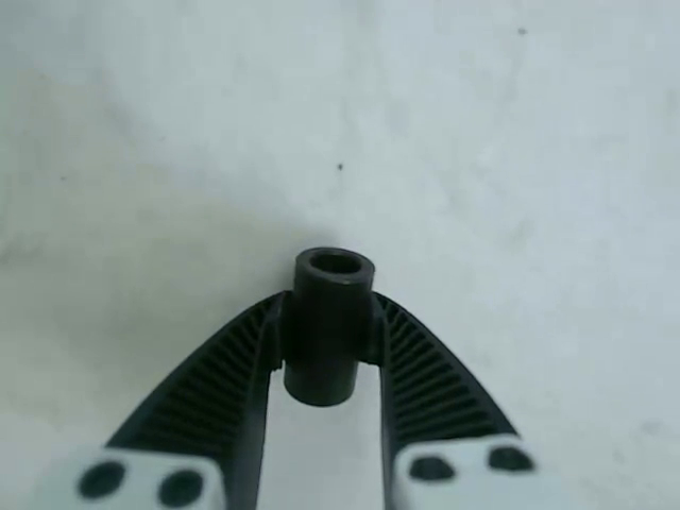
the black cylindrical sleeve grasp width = 1.9 centimetres
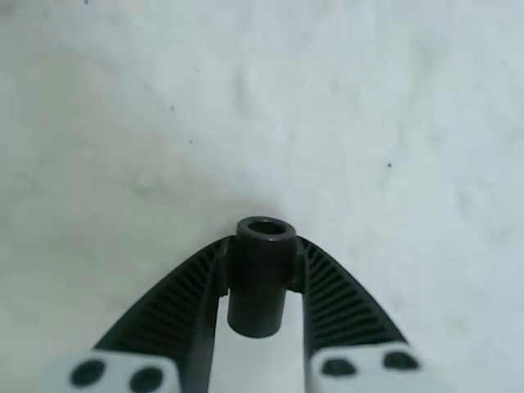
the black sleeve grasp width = 2.1 centimetres
